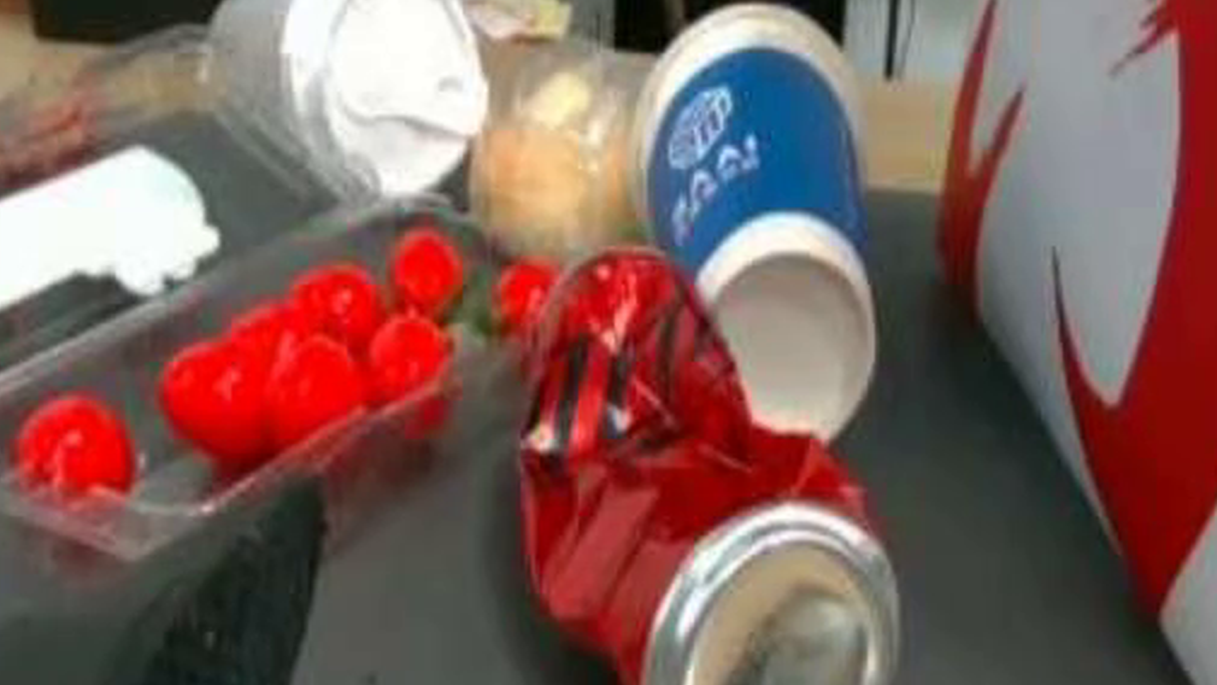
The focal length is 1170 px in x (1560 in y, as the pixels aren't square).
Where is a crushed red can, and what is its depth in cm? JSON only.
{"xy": [707, 551], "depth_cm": 22.6}
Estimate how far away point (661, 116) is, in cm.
42.5
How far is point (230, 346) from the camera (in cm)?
34.1
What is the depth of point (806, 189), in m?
0.367
